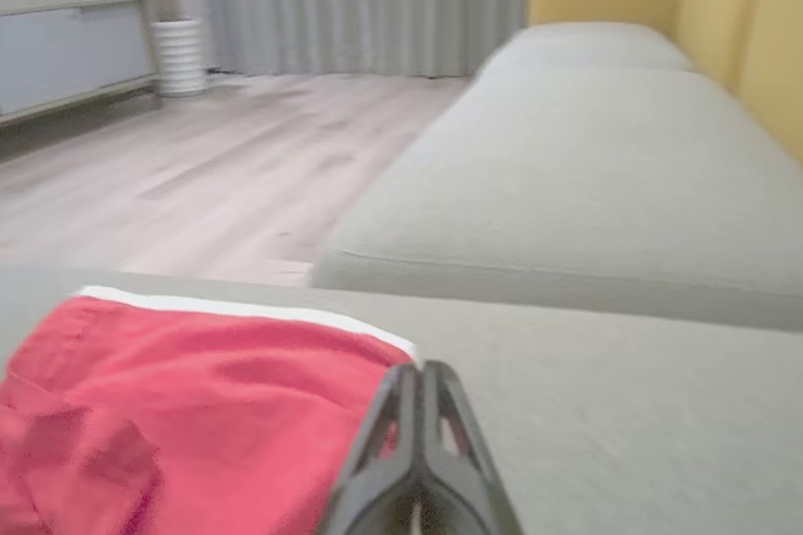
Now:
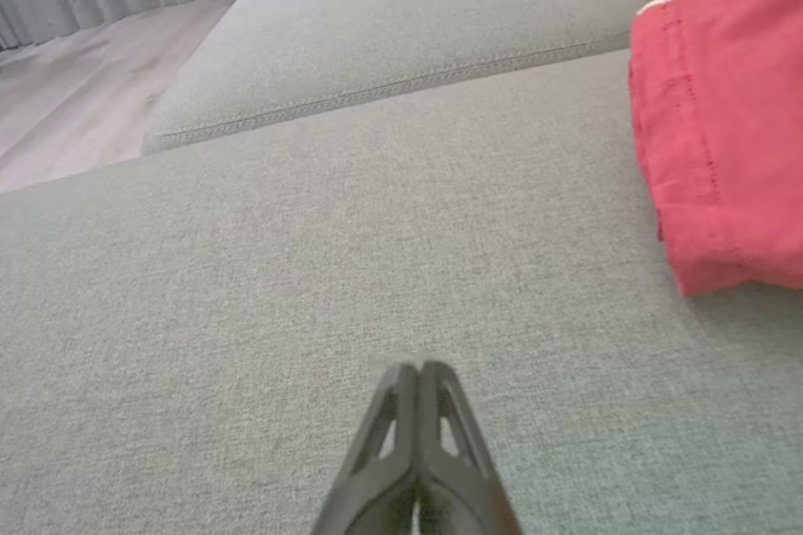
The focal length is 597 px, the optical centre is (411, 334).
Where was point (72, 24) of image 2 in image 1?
[282, 67]
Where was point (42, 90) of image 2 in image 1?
[239, 120]
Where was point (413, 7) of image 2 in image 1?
[626, 197]
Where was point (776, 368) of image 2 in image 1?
out of view
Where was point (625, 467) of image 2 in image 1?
out of view
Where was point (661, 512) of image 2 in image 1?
out of view
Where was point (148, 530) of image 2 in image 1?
out of view
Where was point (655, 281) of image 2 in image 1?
out of view
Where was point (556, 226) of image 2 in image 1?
out of view
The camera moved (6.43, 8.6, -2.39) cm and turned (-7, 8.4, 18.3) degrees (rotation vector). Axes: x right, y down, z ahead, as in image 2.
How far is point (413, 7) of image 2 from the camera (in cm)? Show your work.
Match in image 1: (626, 197)
Lens distortion: small
With the camera's turn undone = (626, 197) rotated by (7, -8.4, -18.3) degrees = (475, 77)
Disparity in y = 77 − 7 = 70 px
Pixels from centre = 77 − 334 = -257 px
Depth = (focal length × move down − pixels from centre × move ahead) ÷ disparity = (597 × 8.6 − (-257) × (-2.39)) ÷ 70 = (5134.2 − 614.23) ÷ 70 = 4519.97 ÷ 70 = 64.6 cm
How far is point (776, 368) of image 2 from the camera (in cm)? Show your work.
Match in image 1: out of view, so can't triangulate
Depth ≈ 17.1 cm
